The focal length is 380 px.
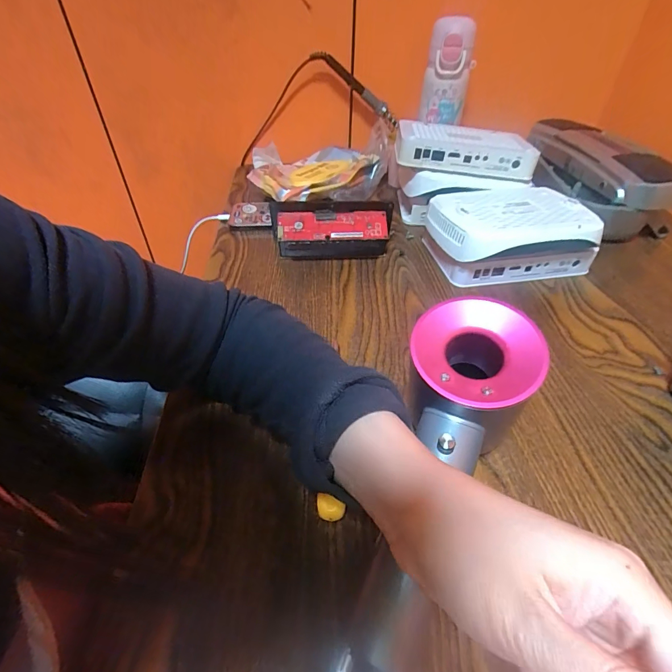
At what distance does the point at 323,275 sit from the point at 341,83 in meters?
0.543

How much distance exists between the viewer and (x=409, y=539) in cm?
14.7

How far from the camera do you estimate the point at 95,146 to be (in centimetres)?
79.6

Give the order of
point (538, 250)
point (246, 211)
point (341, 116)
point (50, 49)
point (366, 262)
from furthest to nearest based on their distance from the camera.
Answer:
point (341, 116), point (50, 49), point (246, 211), point (366, 262), point (538, 250)

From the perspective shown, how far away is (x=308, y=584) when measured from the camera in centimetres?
22.9

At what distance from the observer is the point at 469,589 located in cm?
12.8

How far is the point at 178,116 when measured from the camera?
0.808m

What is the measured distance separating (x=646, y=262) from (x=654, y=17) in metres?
0.386

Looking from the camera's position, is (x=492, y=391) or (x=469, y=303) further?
(x=469, y=303)

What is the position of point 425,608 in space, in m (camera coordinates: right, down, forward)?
(0.051, 0.155, 0.216)

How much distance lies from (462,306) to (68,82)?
88.4cm

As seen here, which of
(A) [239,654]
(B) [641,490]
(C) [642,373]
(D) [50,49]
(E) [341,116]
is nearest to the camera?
(A) [239,654]

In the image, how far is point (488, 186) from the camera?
0.486 metres

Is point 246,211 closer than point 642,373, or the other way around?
point 642,373

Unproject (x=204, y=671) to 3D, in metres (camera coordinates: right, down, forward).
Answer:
(-0.069, 0.175, 0.199)

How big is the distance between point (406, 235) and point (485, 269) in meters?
0.145

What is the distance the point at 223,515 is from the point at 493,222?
37.7cm

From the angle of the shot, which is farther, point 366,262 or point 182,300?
point 366,262

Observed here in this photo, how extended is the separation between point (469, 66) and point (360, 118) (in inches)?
14.20

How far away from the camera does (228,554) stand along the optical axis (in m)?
0.241

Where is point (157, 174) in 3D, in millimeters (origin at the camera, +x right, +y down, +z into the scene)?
(-429, -388, 916)

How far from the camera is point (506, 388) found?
0.212 m

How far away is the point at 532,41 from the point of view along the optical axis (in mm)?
541
